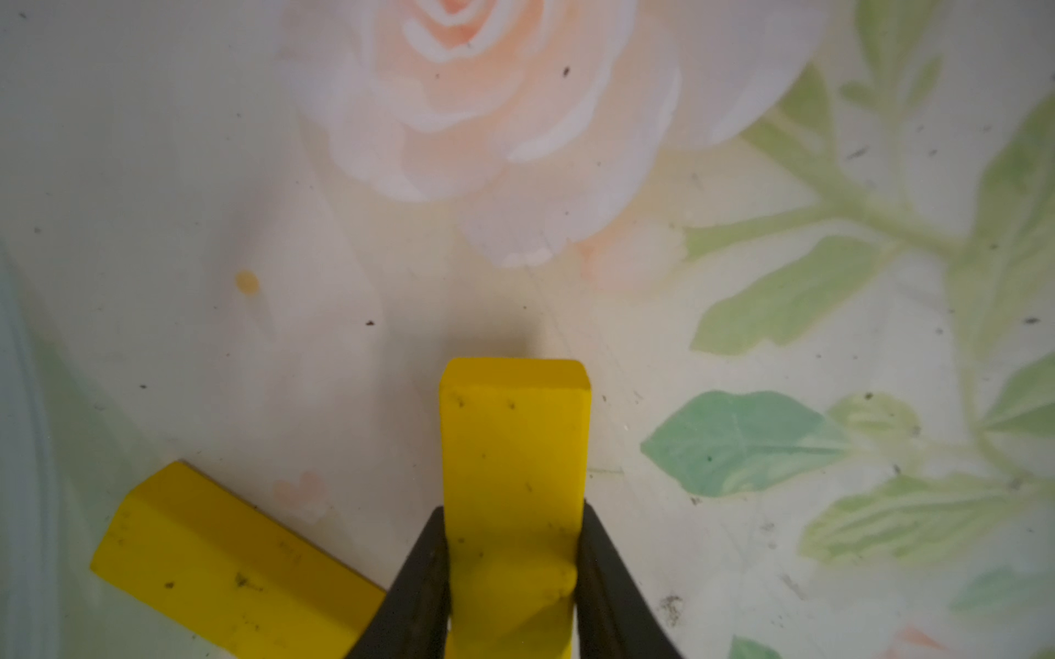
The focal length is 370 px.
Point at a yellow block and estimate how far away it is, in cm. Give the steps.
Location: (514, 406)
Edges: (445, 508), (582, 508)
Size in pixels = 582 - 445 = 137 px
Actual size ≈ 2.9 cm
Distance from the camera = focal length × actual size / size in pixels = 370 × 2.9 / 137 = 7.8 cm
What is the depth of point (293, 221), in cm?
9.5
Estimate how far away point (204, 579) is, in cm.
10.0
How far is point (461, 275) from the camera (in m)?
0.096
